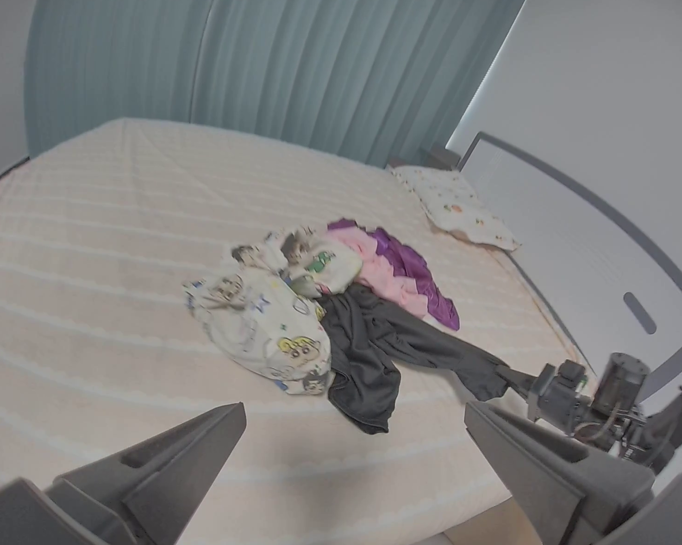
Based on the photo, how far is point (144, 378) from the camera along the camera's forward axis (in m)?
0.227

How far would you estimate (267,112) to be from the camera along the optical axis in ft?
4.330

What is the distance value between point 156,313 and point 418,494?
1.411 ft

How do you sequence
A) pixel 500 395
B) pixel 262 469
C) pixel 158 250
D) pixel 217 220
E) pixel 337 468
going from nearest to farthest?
pixel 262 469 → pixel 337 468 → pixel 500 395 → pixel 158 250 → pixel 217 220

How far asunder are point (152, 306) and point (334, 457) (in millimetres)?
324

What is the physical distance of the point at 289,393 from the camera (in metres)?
0.267

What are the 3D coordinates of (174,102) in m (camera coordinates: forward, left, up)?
(1.146, 1.041, 1.075)

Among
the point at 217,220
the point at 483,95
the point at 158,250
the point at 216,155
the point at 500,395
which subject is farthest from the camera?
the point at 483,95

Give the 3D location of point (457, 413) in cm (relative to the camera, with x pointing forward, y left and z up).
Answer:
(32.4, -18.8, -22.6)

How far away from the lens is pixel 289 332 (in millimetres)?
261

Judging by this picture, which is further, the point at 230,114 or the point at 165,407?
the point at 230,114

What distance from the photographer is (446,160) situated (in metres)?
1.430

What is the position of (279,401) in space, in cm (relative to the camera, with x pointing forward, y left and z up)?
(27.0, 7.8, -15.9)

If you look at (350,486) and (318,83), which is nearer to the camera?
(350,486)

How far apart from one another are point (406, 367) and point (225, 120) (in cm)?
168.8

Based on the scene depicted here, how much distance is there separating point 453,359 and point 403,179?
3.576 ft

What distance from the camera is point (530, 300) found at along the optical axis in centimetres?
74.4

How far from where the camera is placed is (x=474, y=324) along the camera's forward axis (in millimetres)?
514

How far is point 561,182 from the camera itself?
0.726m

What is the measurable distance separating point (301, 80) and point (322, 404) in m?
1.631

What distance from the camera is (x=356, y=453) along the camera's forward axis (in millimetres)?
244

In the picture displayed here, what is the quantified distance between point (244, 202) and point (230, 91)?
1.182 m

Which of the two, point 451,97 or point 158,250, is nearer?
point 158,250
